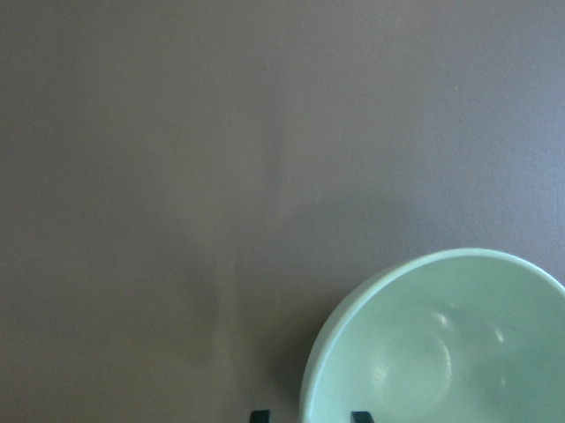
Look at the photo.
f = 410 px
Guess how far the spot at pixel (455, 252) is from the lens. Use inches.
7.0 inches

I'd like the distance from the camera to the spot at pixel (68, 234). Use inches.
7.3 inches

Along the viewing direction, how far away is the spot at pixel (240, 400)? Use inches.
7.8 inches

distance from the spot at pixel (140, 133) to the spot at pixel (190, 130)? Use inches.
0.9 inches

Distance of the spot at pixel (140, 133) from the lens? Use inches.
7.6 inches

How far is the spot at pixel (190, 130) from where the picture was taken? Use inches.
7.8 inches

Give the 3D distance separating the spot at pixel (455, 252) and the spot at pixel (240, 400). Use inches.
4.8 inches

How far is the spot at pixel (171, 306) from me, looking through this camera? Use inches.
7.6 inches

